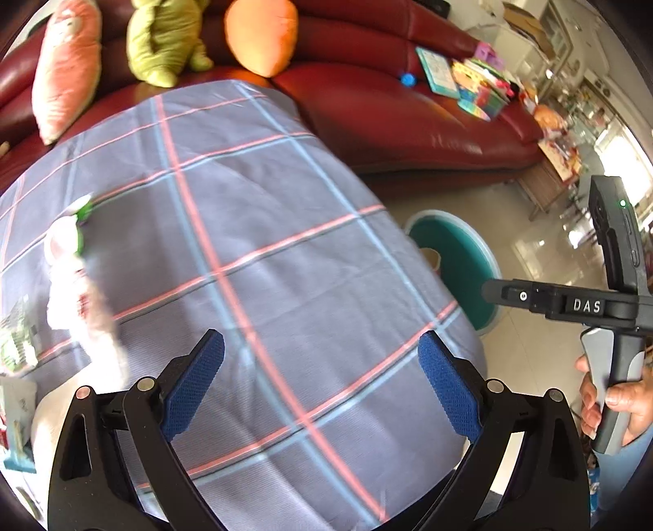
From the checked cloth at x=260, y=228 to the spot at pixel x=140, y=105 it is 0.40 metres.
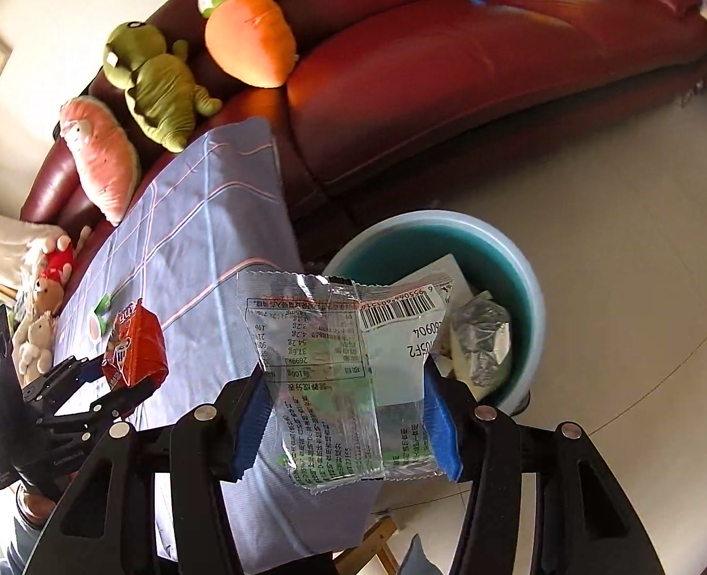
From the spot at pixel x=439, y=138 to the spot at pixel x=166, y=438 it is 0.58 metres.
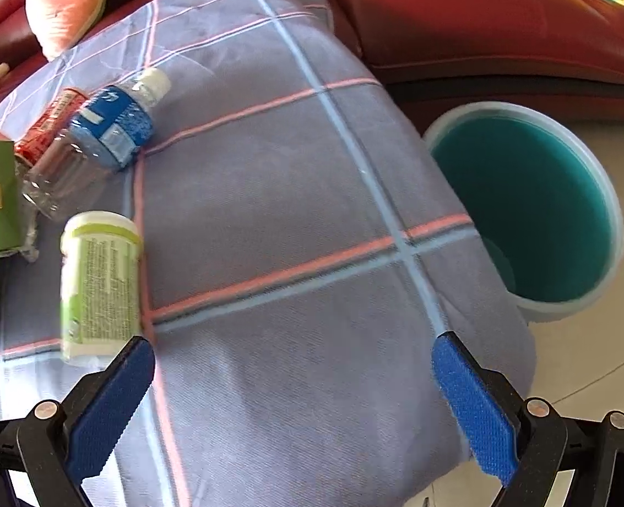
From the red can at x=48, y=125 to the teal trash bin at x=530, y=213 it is 0.59 metres.
